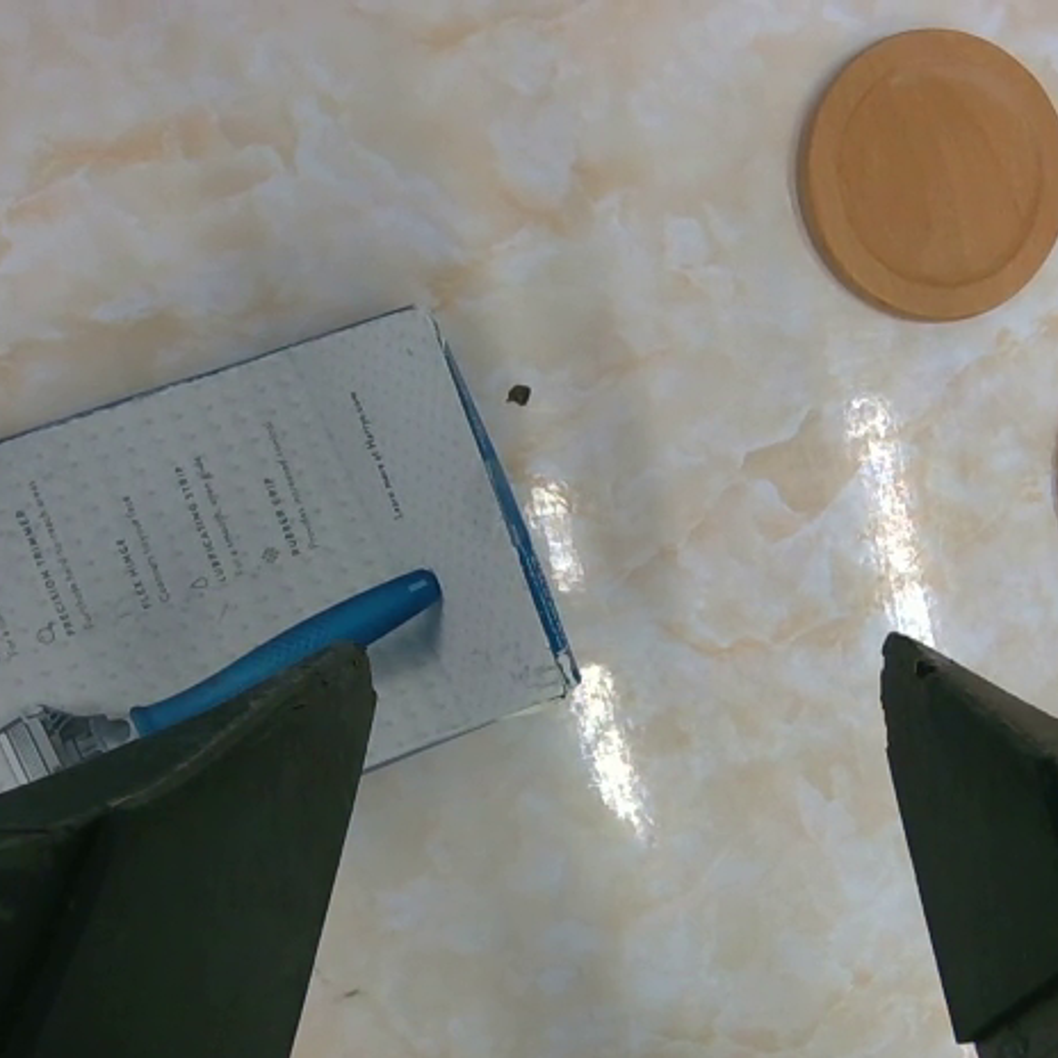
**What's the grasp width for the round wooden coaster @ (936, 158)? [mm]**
90mm

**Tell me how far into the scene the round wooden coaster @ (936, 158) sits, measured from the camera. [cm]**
28.0cm

